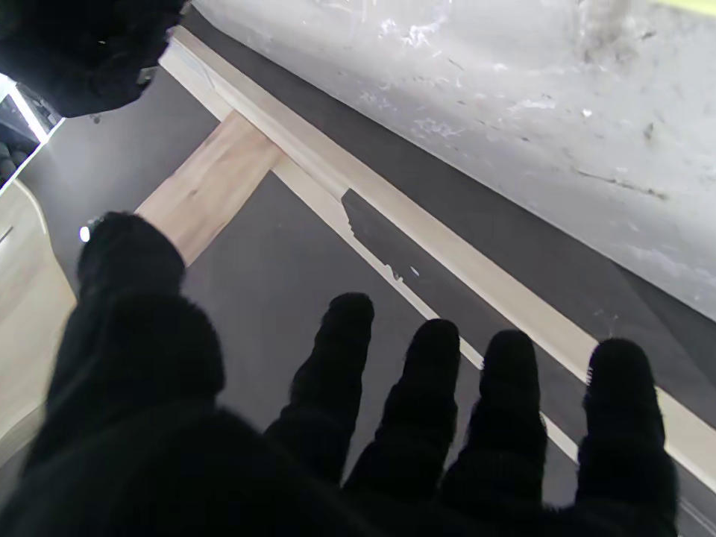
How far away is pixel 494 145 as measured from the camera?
384 mm

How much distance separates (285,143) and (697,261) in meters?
0.529

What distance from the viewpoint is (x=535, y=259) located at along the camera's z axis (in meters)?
0.457

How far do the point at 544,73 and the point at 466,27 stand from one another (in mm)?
58

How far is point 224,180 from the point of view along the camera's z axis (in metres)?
0.655

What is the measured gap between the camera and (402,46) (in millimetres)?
342

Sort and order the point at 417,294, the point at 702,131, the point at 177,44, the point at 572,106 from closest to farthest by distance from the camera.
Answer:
the point at 702,131 → the point at 572,106 → the point at 417,294 → the point at 177,44

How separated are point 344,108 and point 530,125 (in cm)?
37.6

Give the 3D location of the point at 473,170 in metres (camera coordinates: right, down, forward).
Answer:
(0.136, -0.115, 0.478)

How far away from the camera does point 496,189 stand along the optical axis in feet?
1.572

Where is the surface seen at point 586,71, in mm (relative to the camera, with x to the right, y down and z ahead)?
(124, -106, 220)

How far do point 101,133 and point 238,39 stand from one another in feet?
1.099

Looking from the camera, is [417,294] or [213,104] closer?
[417,294]

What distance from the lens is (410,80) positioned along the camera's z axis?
15.23 inches

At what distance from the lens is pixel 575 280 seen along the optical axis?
43.2 cm

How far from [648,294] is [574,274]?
2.62 inches

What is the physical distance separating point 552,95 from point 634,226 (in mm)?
141

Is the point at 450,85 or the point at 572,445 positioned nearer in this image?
the point at 450,85

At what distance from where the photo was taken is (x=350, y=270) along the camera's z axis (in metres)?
0.533

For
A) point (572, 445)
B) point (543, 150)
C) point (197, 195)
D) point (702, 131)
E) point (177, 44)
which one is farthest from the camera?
point (177, 44)

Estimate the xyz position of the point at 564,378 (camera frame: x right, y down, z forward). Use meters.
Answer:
(0.212, 0.113, 0.422)

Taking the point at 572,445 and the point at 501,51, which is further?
the point at 572,445

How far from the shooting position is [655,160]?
24.3 cm
